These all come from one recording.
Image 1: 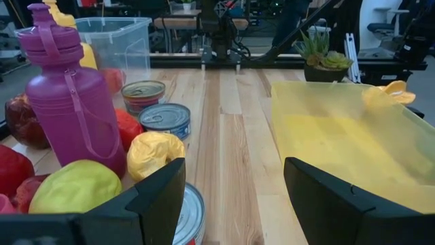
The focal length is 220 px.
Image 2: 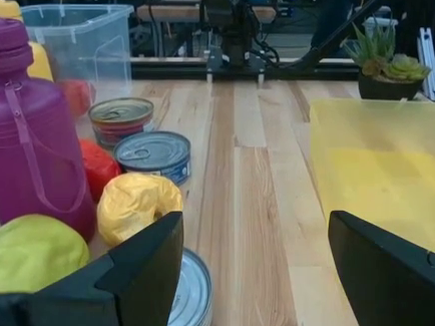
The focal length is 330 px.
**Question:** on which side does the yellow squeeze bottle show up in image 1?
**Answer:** left

